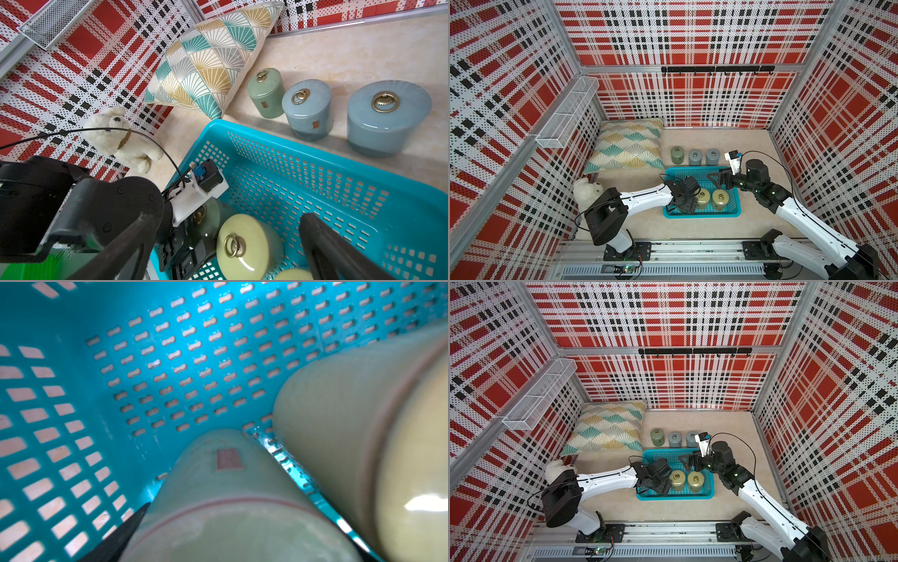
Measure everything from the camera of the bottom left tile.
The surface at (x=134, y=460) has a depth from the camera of 13.0 centimetres.
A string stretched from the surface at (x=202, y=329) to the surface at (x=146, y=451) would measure 9.8 centimetres.
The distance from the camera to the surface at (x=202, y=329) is 11.5 centimetres.
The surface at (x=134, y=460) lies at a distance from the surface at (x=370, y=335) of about 20.5 centimetres.
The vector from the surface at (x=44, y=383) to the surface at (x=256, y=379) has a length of 13.6 centimetres.
